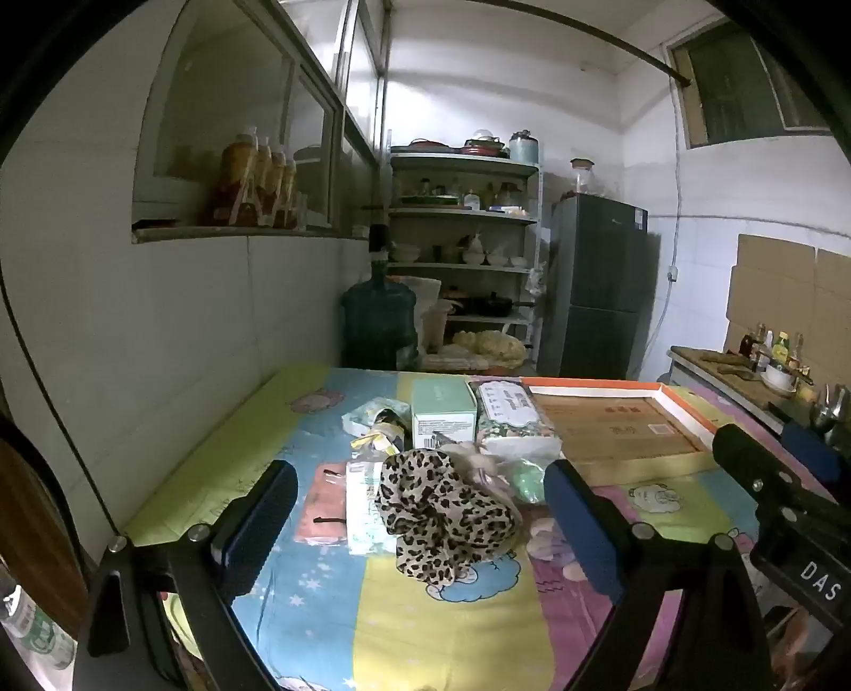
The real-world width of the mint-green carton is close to seven centimetres.
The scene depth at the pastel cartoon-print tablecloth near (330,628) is sixteen centimetres.
